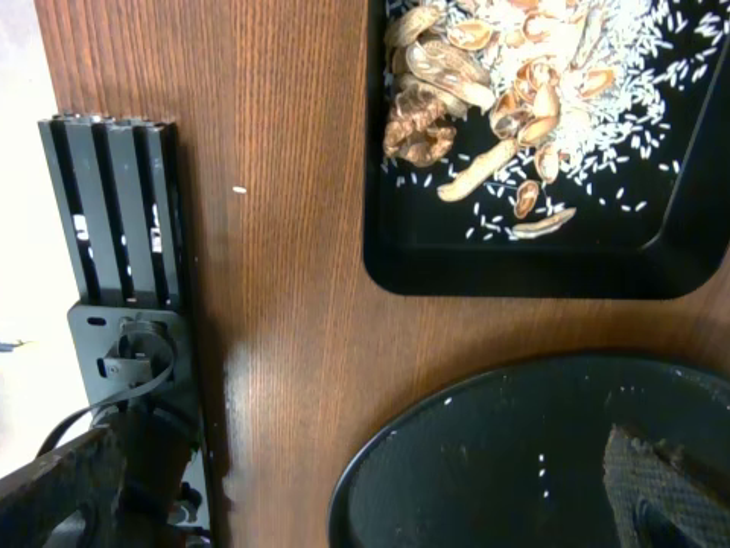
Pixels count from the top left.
Measured sideways from the fingers, the position of the shallow black tray @ [619, 256] is 14.9 centimetres right.
From where the picture was taken, the shallow black tray @ [619, 256] is about 29.2 centimetres away.
